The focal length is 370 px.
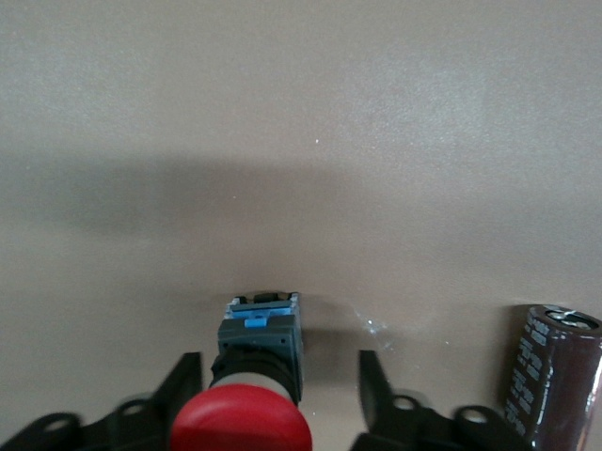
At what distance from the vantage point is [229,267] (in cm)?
16.3

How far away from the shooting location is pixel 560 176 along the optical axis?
0.504 ft

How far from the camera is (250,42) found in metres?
0.144

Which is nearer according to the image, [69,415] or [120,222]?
[69,415]

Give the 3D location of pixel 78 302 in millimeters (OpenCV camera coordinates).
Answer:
(-104, 33, 166)

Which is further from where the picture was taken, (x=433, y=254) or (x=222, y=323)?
(x=433, y=254)

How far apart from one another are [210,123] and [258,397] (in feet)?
0.352

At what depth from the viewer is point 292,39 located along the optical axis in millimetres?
144

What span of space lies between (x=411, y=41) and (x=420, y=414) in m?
0.135

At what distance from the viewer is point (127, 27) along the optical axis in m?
0.144

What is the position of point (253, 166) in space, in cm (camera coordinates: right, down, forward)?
(-2.1, -2.7, 15.4)

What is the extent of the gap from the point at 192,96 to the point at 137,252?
0.236 feet

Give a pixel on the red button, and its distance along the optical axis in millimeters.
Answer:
[241, 421], 95 millimeters

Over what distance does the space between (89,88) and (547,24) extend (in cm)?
18.5

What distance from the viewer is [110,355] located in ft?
0.563

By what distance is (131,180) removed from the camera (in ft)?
0.510

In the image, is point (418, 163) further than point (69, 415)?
Yes

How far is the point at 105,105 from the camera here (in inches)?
5.88
